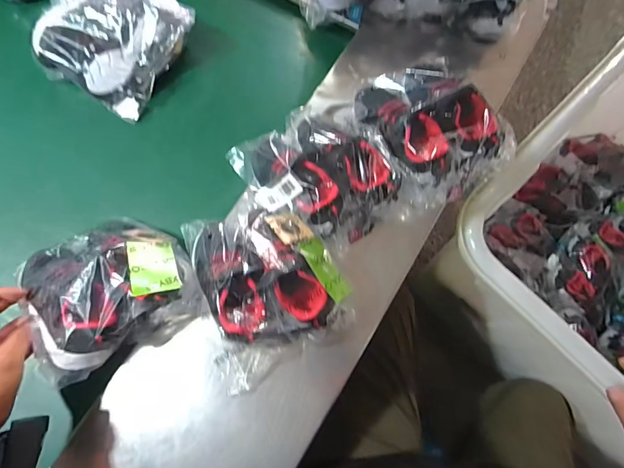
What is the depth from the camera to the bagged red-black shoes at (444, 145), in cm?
48.0
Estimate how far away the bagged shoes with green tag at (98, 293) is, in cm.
44.6
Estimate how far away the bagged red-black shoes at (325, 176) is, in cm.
46.9
